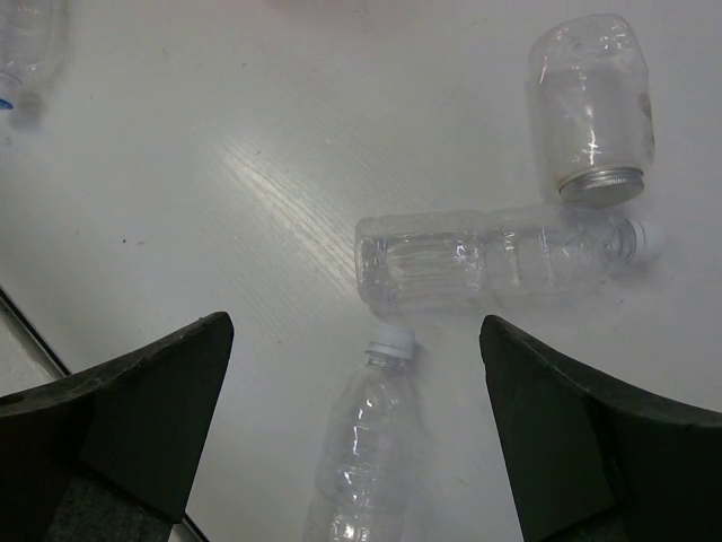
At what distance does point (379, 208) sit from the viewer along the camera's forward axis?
0.359 metres

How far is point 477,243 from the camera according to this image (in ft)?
1.143

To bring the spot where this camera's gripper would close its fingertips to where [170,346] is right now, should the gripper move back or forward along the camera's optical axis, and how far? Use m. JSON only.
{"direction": "back", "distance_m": 0.039}

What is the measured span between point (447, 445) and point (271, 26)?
38.4cm

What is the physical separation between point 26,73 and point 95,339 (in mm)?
260

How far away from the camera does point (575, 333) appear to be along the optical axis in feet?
1.085

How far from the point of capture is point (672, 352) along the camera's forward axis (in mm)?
324

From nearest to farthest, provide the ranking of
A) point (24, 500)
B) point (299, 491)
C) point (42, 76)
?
point (24, 500) → point (299, 491) → point (42, 76)

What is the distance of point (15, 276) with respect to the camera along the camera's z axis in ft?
1.214

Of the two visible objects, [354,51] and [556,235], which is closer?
[556,235]

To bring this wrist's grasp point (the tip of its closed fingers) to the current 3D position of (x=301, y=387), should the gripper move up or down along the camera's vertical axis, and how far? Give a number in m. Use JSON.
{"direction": "down", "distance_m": 0.072}

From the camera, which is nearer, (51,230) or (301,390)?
(301,390)

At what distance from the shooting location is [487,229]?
0.350 m

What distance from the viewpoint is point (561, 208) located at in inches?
13.74

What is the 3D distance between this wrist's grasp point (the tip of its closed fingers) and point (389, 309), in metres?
0.196

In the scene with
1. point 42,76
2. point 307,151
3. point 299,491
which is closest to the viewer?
point 299,491

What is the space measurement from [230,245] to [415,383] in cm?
18.4

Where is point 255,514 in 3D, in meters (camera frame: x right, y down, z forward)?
(-0.085, 0.181, 0.323)

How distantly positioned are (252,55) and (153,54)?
92 mm

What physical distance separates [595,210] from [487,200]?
0.274 feet

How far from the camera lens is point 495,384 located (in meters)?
0.131

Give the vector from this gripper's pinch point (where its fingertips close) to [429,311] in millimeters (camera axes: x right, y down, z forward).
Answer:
(51, 14, 192)

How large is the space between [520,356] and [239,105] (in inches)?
13.96

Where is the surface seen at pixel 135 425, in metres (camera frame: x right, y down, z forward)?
(-0.049, 0.033, 0.092)

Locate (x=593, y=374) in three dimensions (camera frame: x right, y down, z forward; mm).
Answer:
(47, 22, 93)

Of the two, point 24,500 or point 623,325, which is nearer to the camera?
point 24,500

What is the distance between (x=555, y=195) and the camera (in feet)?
1.151
